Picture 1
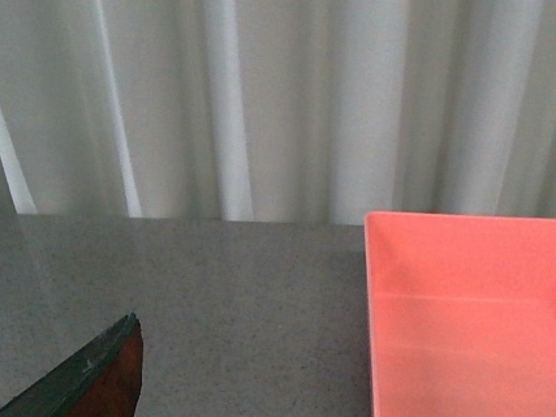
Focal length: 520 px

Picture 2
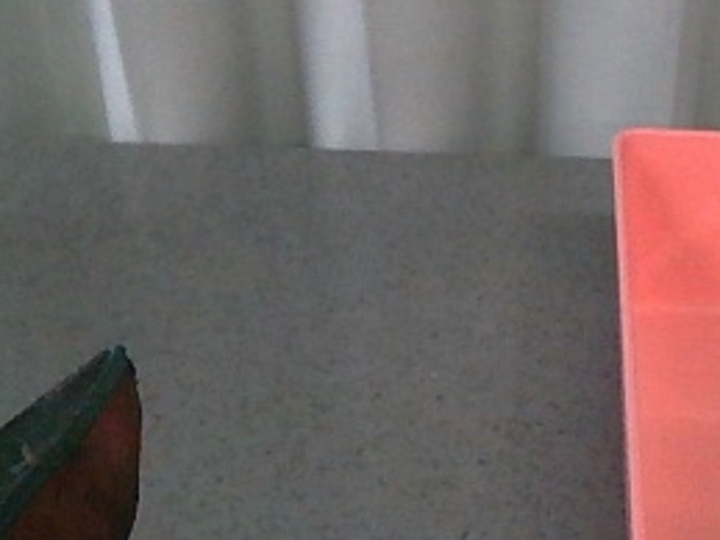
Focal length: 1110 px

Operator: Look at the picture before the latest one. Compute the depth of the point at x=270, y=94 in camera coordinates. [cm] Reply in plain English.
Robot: It's 64.8 cm away.
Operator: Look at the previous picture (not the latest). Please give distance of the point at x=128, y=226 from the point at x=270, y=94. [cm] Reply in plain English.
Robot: ~27.6 cm
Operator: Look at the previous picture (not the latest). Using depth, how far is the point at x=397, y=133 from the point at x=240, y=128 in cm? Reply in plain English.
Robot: approx 19.8 cm
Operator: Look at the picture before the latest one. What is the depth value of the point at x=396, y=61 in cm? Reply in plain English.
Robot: It's roughly 60.4 cm from the lens.
